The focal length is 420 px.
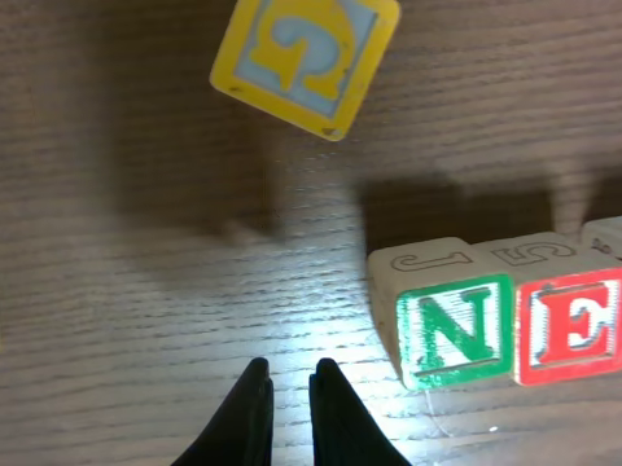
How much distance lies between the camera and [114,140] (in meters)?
0.113

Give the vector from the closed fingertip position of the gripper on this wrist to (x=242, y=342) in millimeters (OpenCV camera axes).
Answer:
(-16, 1, 39)

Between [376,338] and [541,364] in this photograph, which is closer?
[541,364]

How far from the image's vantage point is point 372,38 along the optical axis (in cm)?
8.5

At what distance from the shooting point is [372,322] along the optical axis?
5.39 inches

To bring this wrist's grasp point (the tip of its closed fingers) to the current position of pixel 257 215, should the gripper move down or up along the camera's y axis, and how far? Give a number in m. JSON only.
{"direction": "up", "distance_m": 0.039}

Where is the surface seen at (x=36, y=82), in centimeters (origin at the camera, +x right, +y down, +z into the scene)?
(-7.3, -4.0, 10.7)

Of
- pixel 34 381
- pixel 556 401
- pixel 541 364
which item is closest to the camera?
pixel 541 364

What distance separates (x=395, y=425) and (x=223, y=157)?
0.110 m

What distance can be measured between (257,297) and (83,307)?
0.054 metres

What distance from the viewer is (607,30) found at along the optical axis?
0.119 meters

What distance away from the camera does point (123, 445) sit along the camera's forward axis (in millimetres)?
141

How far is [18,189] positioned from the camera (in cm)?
11.4

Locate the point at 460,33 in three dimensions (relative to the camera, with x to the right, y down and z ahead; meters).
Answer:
(0.040, -0.054, 0.115)

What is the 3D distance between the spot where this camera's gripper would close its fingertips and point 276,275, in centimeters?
4.0

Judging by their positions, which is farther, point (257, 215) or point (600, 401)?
point (600, 401)

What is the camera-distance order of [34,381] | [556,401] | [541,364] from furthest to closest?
[556,401]
[34,381]
[541,364]

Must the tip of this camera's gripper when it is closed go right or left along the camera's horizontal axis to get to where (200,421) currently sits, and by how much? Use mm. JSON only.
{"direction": "left", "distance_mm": 32}

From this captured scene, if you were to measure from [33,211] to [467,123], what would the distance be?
0.127 metres

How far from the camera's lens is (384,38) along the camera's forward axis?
8.5 cm

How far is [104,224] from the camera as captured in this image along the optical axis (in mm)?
119

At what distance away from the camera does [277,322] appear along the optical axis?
0.134 m

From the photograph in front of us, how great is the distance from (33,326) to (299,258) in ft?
0.282

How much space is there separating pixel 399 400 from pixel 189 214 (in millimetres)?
95

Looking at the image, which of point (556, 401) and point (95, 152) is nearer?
point (95, 152)

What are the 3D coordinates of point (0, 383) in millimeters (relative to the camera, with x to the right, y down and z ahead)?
(-101, 49, 130)

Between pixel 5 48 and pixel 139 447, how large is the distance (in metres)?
0.130
